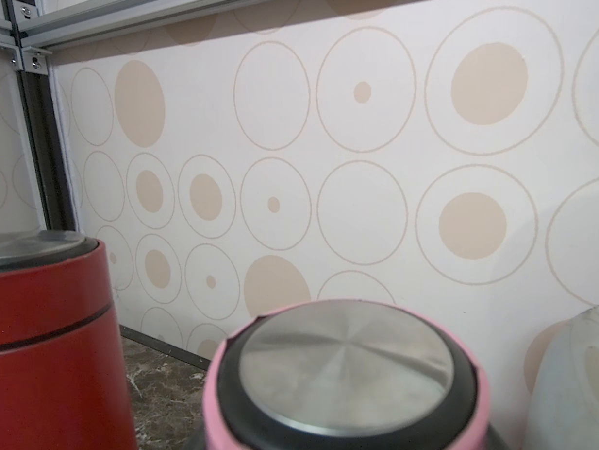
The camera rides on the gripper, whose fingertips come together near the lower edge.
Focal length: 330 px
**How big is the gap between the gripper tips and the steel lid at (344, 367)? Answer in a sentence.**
The distance separating the steel lid at (344, 367) from the fingertips is 34mm.

